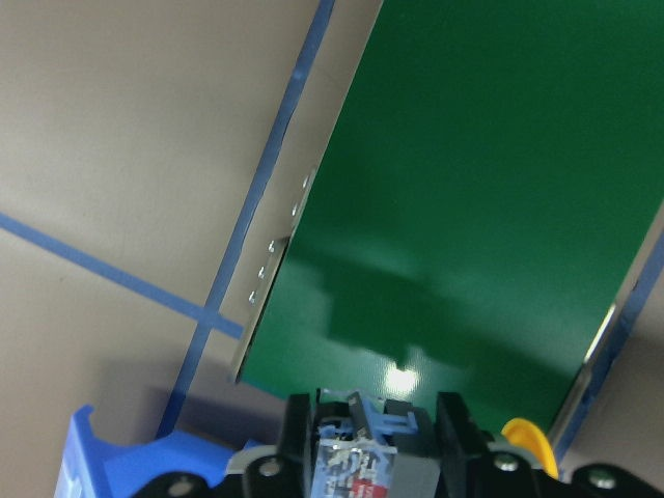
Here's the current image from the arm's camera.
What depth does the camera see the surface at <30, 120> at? 31.6 centimetres.
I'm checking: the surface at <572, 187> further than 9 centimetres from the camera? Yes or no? Yes.
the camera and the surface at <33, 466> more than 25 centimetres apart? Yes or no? Yes.
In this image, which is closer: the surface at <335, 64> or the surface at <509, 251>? The surface at <509, 251>.
